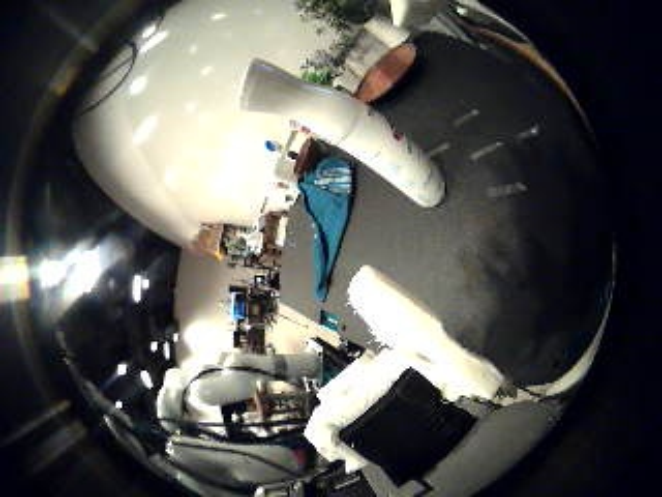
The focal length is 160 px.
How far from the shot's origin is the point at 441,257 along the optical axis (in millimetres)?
175

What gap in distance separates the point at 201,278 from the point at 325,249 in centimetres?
625.5

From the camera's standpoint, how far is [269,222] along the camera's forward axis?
1627mm

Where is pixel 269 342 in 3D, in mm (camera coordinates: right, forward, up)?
(-1783, 4106, -2979)

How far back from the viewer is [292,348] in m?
2.54

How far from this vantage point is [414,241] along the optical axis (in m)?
0.22

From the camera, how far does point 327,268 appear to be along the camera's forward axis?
411mm

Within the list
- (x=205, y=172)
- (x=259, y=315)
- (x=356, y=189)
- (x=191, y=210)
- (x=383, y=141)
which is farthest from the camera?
(x=259, y=315)

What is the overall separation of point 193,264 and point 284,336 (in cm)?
444.7

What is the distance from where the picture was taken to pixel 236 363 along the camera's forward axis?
0.35 m

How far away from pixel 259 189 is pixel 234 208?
24.68 inches

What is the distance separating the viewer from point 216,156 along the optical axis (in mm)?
987

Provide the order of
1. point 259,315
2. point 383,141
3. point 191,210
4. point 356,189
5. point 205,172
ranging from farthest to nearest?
1. point 259,315
2. point 191,210
3. point 205,172
4. point 356,189
5. point 383,141

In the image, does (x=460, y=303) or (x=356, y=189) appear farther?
(x=356, y=189)

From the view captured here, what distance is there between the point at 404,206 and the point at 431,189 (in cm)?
8.1

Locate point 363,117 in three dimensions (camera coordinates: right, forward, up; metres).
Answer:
(0.031, 0.114, 0.116)

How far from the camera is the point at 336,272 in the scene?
0.39 m

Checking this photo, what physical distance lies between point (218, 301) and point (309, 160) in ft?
19.70

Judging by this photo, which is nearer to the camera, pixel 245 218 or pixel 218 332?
pixel 245 218

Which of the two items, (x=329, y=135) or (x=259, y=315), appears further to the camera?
(x=259, y=315)

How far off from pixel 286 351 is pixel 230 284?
11.445 ft

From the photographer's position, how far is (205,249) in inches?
79.95

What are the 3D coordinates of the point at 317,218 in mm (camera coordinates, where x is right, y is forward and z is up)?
(-35, 491, 85)
